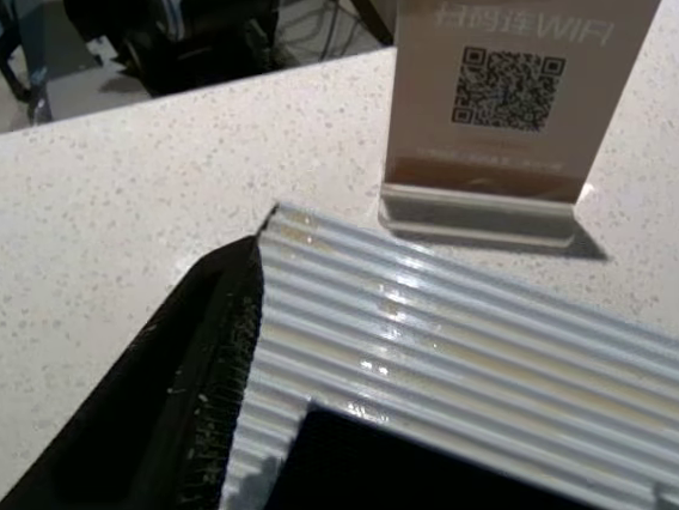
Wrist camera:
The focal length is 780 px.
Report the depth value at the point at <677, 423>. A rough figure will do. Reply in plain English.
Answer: The distance between the lens and the point at <677, 423> is 17 cm.
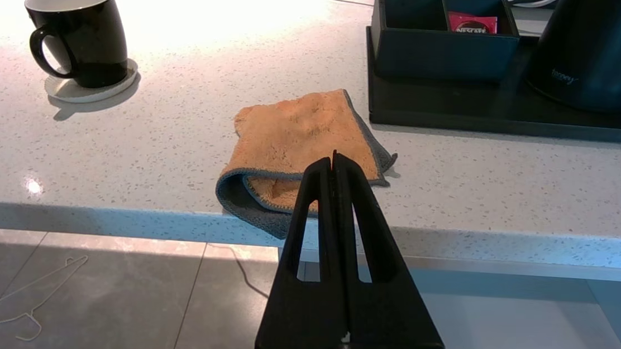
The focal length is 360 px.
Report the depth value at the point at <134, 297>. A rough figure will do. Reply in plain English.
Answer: The distance between the lens and the point at <134, 297> is 115 cm.
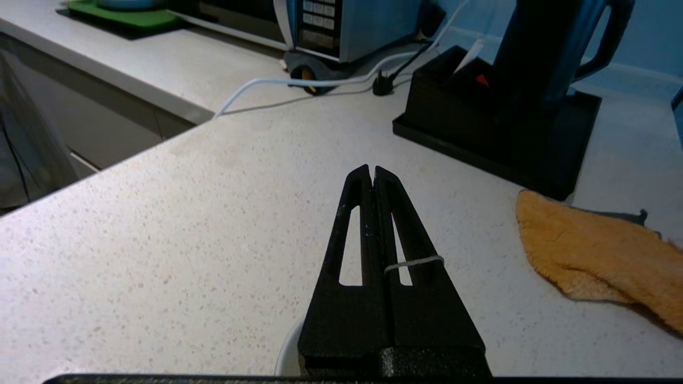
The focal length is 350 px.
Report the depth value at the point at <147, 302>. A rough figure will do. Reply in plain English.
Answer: The distance between the lens and the point at <147, 302> is 28 cm.
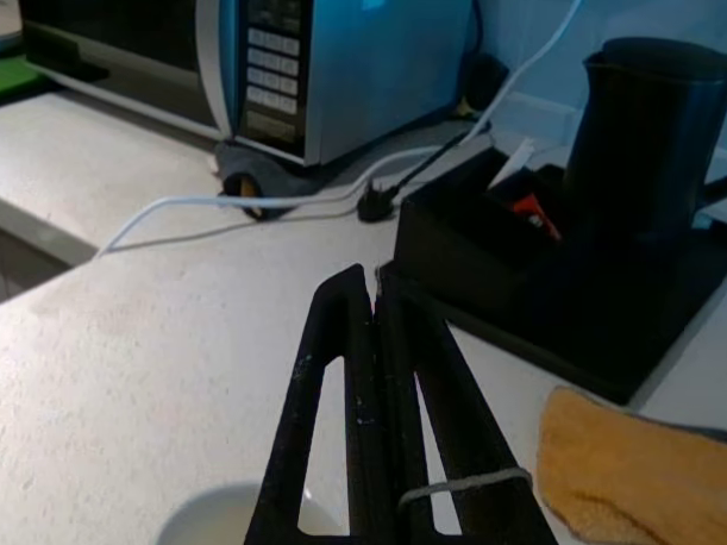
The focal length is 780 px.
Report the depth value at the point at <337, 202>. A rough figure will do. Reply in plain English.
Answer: The distance between the lens and the point at <337, 202> is 84 cm.
